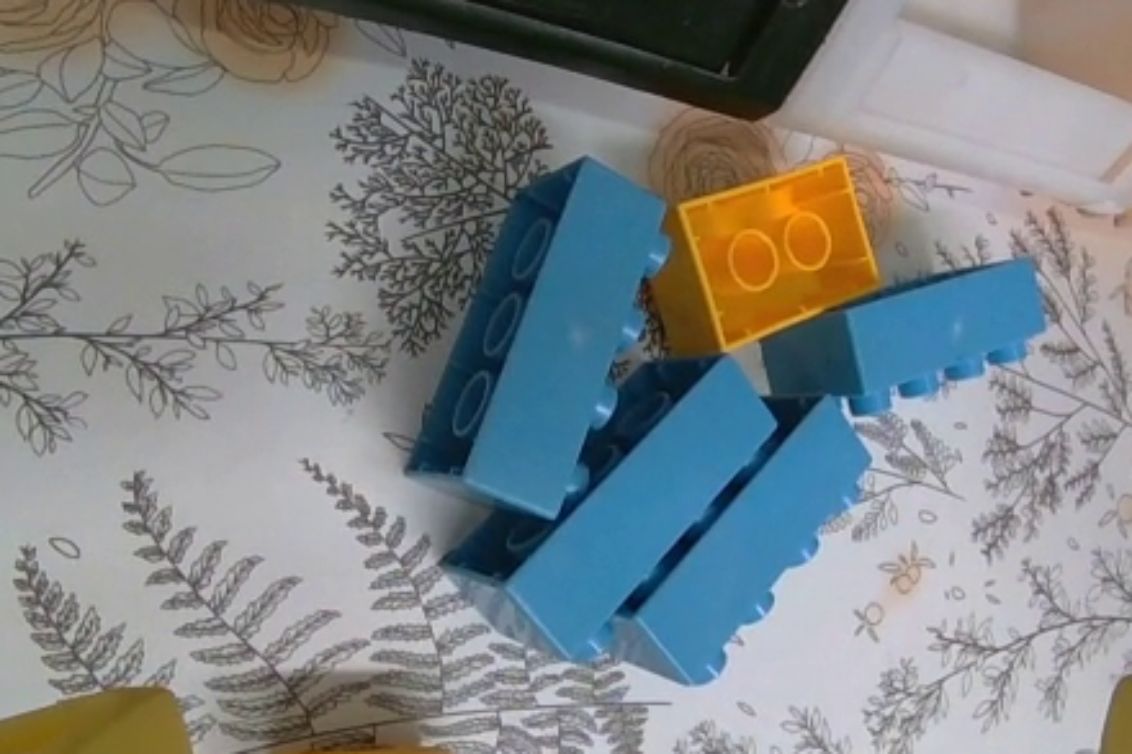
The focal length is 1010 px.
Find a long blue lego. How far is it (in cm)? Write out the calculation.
Pixel: (677, 629)
Endpoints: (655, 671), (841, 408)
Span in pixels = √((841 - 655)² + (671 - 408)²) = 322 px
Physical span ≈ 6.5 cm
Distance = focal length × physical span / span in pixels = 1010 × 6.5 / 322 = 20.4 cm
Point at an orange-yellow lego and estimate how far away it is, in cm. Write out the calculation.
Pixel: (775, 250)
Endpoints: (738, 189), (779, 327)
Span in pixels = √((779 - 738)² + (327 - 189)²) = 144 px
Physical span ≈ 3.1 cm
Distance = focal length × physical span / span in pixels = 1010 × 3.1 / 144 = 21.7 cm
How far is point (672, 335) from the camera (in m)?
0.217
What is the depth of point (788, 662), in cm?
23.8
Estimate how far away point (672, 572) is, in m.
0.186
